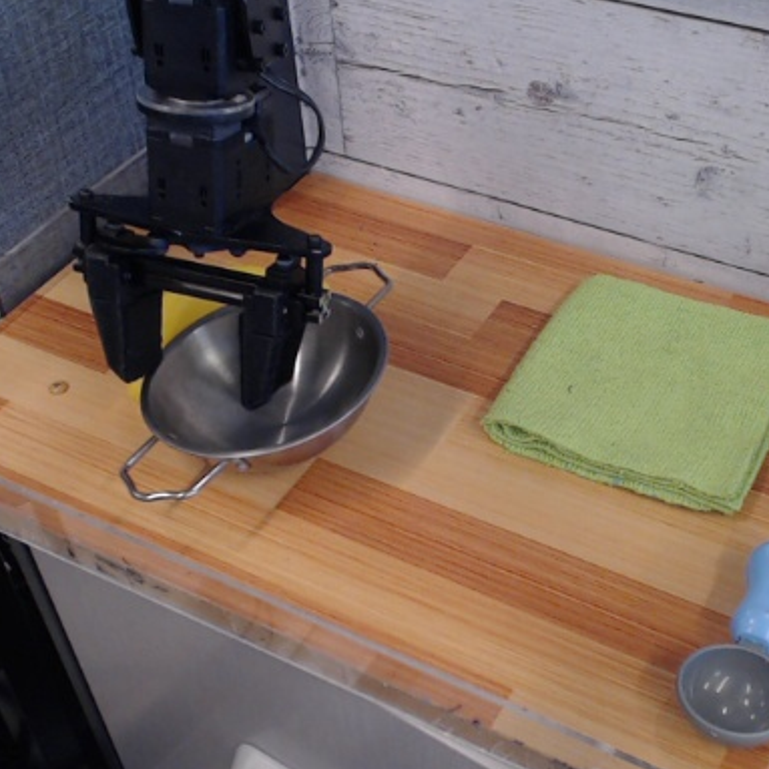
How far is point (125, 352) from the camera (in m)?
0.469
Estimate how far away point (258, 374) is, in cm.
45.1
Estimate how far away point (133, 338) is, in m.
0.472
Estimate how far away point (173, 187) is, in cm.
42.9
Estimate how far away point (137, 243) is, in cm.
46.7
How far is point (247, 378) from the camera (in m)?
0.453
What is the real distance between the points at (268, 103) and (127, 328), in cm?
10.0
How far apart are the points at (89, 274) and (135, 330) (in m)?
0.030
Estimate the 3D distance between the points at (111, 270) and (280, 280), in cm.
6.5
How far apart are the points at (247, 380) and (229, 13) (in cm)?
12.9
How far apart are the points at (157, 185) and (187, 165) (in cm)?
1.5
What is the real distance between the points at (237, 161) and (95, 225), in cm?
6.6
